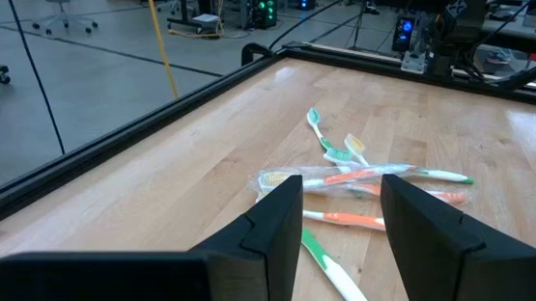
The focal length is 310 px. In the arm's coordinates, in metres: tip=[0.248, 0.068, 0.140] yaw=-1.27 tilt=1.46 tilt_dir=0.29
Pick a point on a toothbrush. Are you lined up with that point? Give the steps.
Toothbrush: pixel (335, 273)
Spot straight below the gripper: below the image
Gap right in the image ≈ 0.020 m
Gap up in the image ≈ 0.080 m
Image right, in the arm's axes = (cos(yaw), sin(yaw)) = (cos(-1.27), sin(-1.27)) = (0.296, -0.955)
Image up, in the arm's axes = (-sin(yaw), cos(yaw)) = (0.955, 0.296)
Move = gap right × image right + gap up × image up = 0.020 × (0.296, -0.955) + 0.080 × (0.955, 0.296) = (0.082, 0.005) m
New position = tip + move = (0.248, 0.068) + (0.082, 0.005) = (0.330, 0.073) m
Distance to move = √(0.082² + 0.005²) = 0.082 m
Lined up (within 0.02 m)? 0.082 ≥ 0.02, so no
